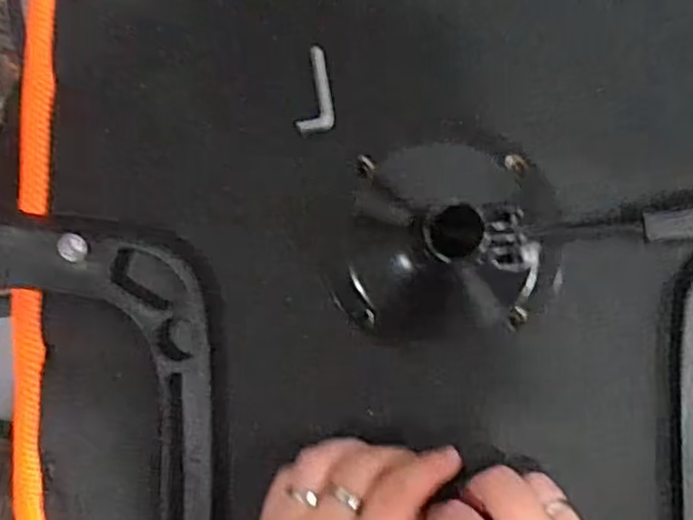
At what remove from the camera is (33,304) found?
1.232 ft

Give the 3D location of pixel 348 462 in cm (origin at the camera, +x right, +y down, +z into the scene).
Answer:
(0.1, 9.6, 33.8)

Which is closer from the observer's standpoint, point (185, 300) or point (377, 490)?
point (377, 490)

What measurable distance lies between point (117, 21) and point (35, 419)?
21.6 centimetres

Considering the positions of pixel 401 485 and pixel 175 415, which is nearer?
pixel 401 485

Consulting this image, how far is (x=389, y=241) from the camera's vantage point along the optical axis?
1.315 ft

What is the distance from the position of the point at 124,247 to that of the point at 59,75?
102 mm

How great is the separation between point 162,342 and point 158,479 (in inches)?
2.78

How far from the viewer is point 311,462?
34.2 cm

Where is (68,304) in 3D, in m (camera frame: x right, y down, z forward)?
(-0.145, 0.023, 0.370)

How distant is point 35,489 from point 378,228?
228mm

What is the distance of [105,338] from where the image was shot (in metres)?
0.37

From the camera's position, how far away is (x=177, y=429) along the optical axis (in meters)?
0.37

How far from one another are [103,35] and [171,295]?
145mm

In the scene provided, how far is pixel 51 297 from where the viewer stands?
0.37m

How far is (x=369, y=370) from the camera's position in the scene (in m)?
0.40

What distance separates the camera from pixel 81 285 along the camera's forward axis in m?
0.37

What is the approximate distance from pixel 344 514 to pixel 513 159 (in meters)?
0.20

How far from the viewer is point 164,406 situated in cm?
36.7

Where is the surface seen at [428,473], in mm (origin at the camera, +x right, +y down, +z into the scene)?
(38, 100, 332)

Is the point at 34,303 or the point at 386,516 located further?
the point at 34,303
